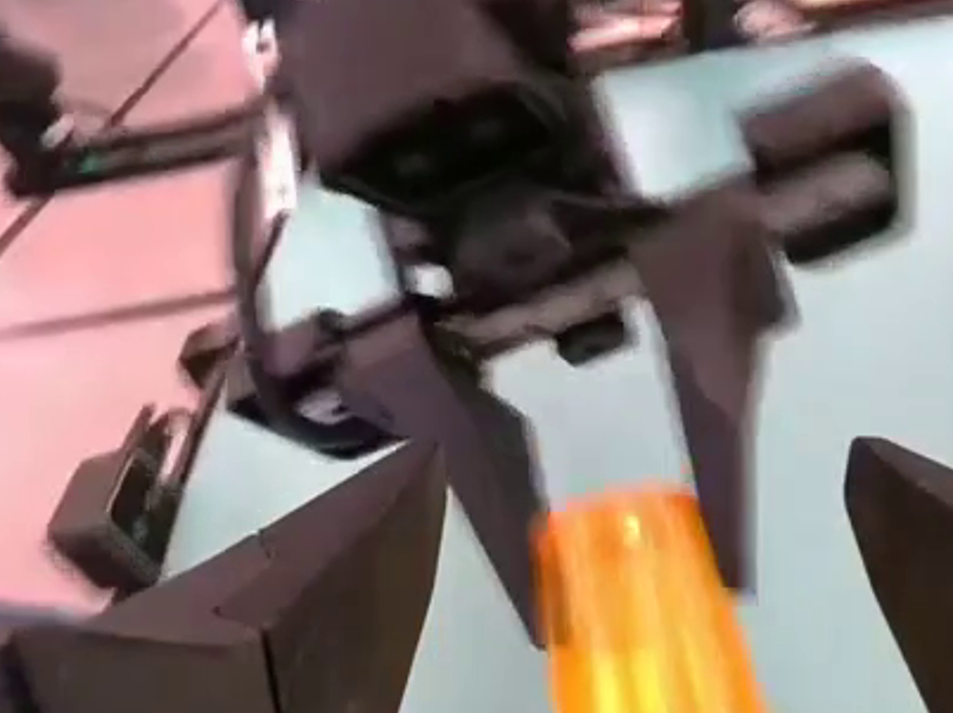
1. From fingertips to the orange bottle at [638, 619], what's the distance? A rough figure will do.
Roughly 0.04 meters.
